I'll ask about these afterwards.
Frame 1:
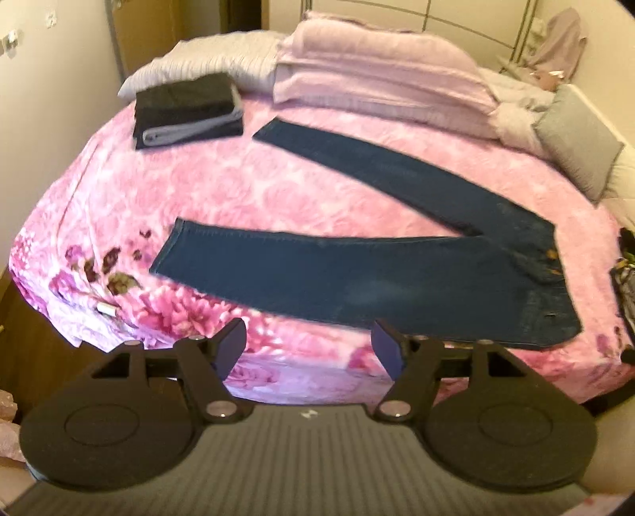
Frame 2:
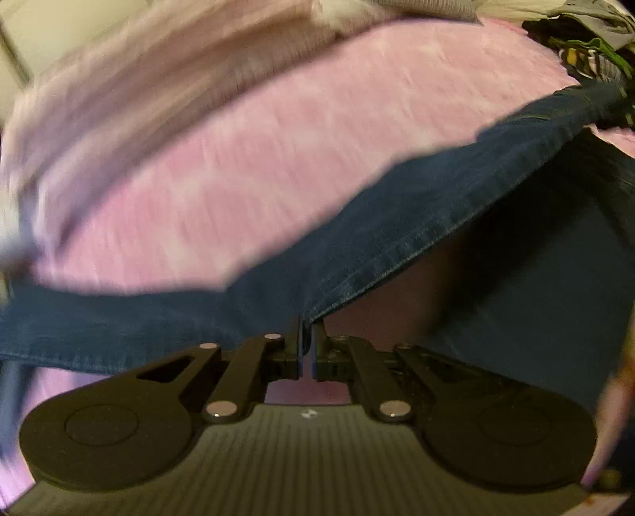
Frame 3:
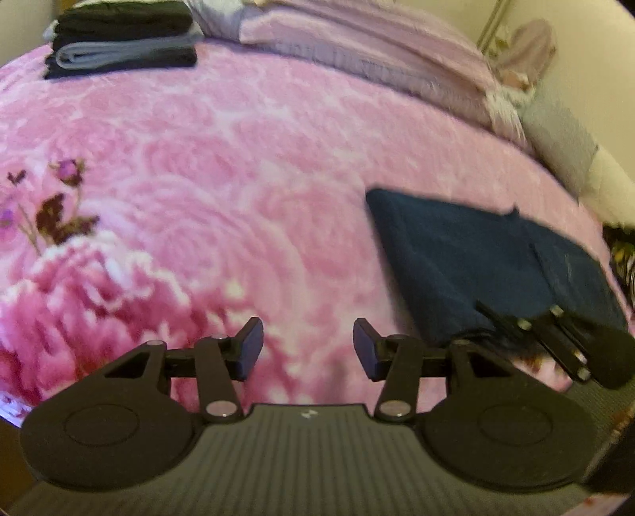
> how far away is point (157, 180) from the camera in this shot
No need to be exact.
~9 in.
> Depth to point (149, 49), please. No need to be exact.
~15 in.
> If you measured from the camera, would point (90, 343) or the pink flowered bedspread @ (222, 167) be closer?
Point (90, 343).
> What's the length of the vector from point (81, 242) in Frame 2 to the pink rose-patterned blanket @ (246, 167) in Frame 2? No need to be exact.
~13 in.
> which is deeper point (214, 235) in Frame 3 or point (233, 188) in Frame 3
Point (233, 188) in Frame 3.
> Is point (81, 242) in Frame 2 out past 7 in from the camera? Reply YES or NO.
YES.
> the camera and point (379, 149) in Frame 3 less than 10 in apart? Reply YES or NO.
NO.
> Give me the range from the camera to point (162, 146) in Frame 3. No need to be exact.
~11 in.
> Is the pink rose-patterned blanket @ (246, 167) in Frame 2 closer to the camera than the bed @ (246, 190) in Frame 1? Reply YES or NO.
YES.
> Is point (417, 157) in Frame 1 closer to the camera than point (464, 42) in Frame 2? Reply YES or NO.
NO.
